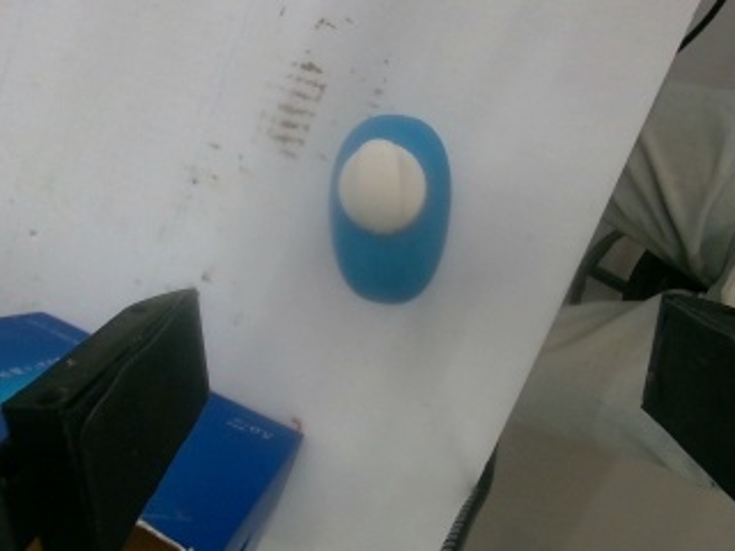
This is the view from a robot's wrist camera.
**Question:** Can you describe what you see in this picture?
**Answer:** I see a white tabletop with dark smudges, holding a smooth blue item topped by a white piece and a blue box partly hidden by one of my gripper fingers, with someone's light-coloured clothing beyond the table edge.

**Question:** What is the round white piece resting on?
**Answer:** A smooth blue object

**Question:** So how far away from us is the blue cardboard box at pixel (221, 458) in this picture, in millimetres? Roughly is fine. Number only.
**Answer:** 329

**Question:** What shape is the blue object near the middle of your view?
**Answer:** It is a rounded oval.

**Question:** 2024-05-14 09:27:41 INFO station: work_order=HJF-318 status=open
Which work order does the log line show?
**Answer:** The work order is HJF-318.

